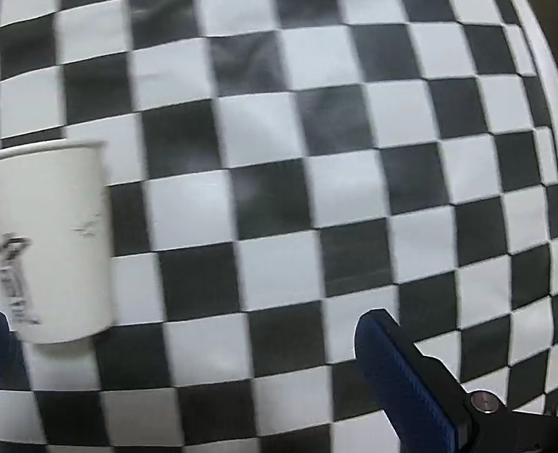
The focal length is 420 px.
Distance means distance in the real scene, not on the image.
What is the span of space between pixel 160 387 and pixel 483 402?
20.1cm

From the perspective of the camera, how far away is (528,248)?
0.888 feet

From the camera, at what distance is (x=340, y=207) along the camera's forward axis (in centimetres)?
24.8

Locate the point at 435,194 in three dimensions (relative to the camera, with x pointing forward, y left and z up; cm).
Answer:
(25.8, -10.3, 1.9)

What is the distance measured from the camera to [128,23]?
22.8cm

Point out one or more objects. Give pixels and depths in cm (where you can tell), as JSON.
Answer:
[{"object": "checkered tablecloth", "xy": [252, 39], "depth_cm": 24.0}, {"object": "white paper cup", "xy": [46, 238]}]

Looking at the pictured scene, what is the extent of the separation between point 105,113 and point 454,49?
9.58 inches

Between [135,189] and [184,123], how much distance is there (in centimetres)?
4.9

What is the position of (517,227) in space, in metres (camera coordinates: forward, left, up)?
(0.269, -0.176, -0.004)

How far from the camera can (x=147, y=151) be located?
0.23m

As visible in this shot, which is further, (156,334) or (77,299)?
(156,334)

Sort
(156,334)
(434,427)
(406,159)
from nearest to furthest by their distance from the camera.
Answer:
(434,427) → (156,334) → (406,159)

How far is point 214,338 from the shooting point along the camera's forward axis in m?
0.24

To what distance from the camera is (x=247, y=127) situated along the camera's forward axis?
9.44 inches

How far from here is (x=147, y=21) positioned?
23.0 cm

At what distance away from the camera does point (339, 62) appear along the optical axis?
24.9cm

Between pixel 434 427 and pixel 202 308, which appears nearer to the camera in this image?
pixel 434 427

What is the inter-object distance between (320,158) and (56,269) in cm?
16.2
